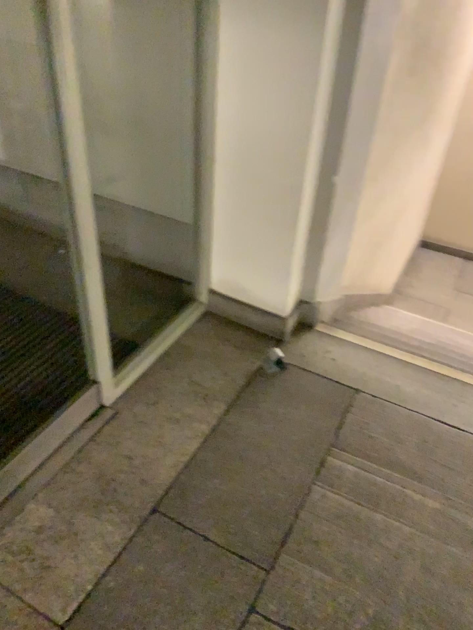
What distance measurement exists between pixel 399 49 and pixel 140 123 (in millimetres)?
1024

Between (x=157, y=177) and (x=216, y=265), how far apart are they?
47cm

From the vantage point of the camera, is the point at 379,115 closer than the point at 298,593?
No

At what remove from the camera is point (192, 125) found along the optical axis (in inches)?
79.8

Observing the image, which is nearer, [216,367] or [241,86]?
[241,86]

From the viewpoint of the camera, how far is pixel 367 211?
2.72 m

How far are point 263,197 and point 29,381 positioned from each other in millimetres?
1059

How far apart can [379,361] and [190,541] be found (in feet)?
3.37

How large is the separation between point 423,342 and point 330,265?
77 cm

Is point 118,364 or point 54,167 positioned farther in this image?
point 54,167

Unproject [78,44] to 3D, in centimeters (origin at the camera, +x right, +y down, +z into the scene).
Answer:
(-62, -105, 209)

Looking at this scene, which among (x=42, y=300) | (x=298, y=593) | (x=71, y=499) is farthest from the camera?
(x=42, y=300)

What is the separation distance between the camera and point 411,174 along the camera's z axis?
3420mm

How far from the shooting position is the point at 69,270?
2.45 meters

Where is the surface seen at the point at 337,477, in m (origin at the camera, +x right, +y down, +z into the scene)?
(0.31, 0.52, 1.60)

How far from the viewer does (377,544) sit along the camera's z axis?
4.69 feet

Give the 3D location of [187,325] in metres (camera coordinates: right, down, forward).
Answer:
(-0.20, 0.07, 2.15)

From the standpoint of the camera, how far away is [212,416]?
177 cm

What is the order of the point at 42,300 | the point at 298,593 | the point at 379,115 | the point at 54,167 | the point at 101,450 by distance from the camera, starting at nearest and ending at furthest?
the point at 298,593, the point at 101,450, the point at 379,115, the point at 42,300, the point at 54,167

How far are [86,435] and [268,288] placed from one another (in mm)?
876

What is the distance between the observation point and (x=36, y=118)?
8.07ft

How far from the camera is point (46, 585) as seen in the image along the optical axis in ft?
4.25

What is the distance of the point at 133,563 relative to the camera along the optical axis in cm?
135
